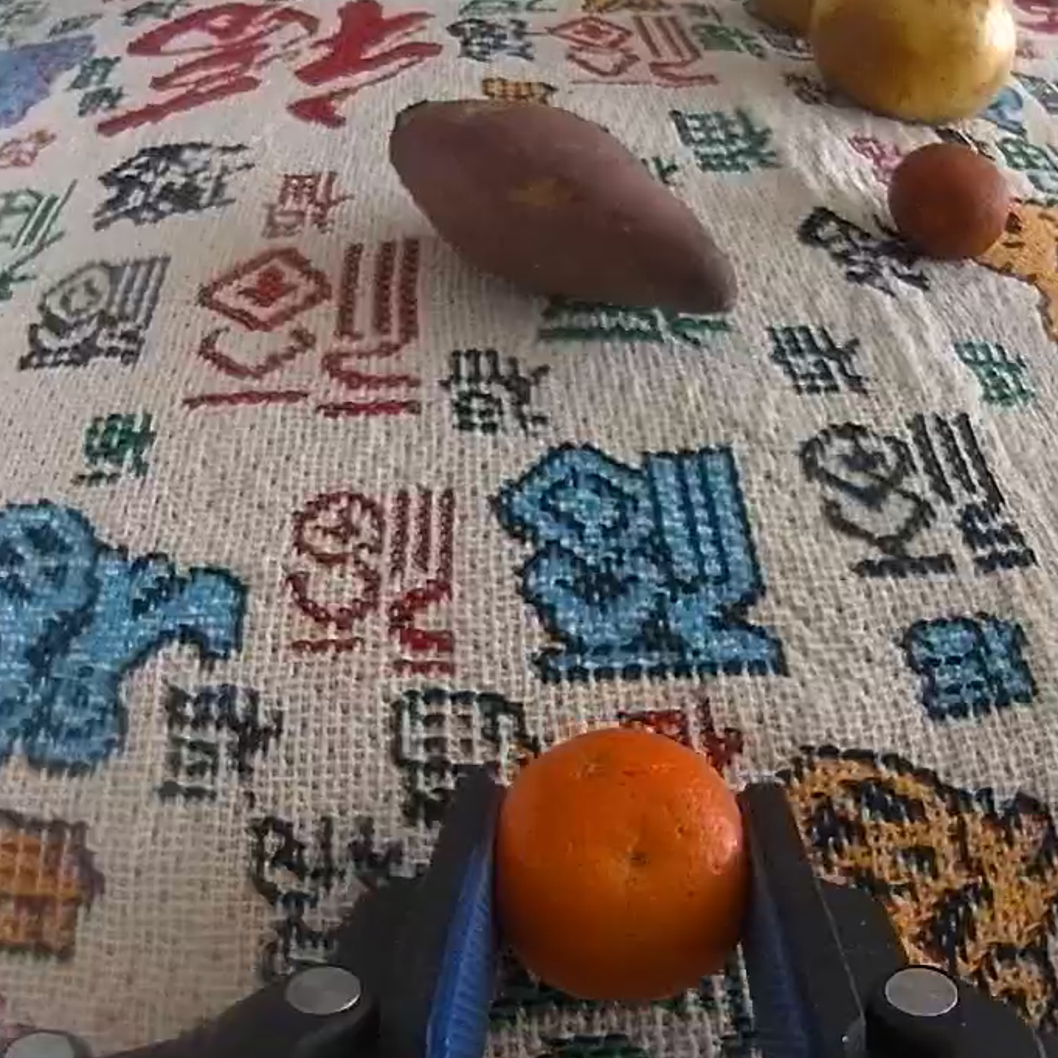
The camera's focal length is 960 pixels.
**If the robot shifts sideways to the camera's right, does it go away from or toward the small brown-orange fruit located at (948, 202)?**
Toward.

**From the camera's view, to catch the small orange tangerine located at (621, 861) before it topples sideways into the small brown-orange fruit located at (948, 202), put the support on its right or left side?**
Right.

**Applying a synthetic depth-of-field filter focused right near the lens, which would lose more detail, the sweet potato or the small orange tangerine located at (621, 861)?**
The sweet potato.

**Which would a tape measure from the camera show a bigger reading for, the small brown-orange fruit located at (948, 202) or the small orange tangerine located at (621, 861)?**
The small brown-orange fruit.

